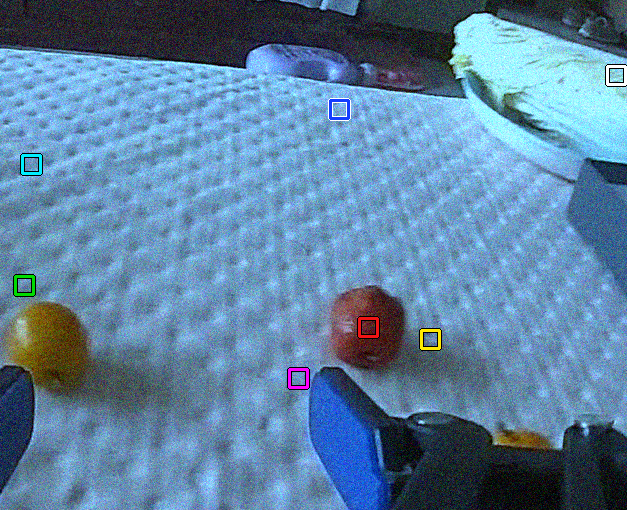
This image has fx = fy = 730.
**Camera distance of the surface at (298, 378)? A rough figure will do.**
About 302 mm

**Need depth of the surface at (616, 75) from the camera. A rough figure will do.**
About 520 mm

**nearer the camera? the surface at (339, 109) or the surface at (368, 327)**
The surface at (368, 327)

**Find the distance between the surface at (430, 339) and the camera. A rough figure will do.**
About 342 mm

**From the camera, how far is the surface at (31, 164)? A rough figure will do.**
About 397 mm

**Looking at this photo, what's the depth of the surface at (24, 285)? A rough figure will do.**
About 311 mm

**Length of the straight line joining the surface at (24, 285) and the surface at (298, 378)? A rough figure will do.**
About 129 mm

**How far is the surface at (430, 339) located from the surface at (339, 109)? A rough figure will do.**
About 249 mm

